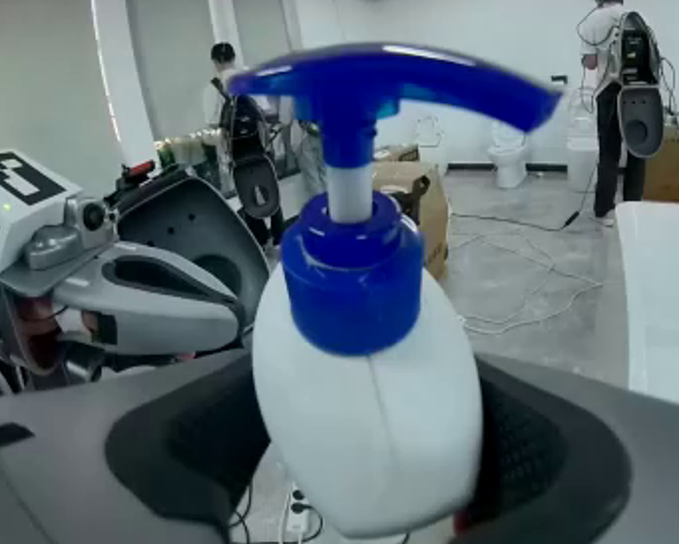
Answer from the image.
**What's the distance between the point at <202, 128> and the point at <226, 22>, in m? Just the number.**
0.99

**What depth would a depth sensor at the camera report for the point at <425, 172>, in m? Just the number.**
1.45

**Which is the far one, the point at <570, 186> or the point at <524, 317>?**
point at <570, 186>

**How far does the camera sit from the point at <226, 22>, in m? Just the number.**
2.02

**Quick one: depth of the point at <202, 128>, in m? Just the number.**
2.36

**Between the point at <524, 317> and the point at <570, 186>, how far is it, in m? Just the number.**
2.02

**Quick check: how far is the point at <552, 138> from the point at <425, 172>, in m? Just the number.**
2.56

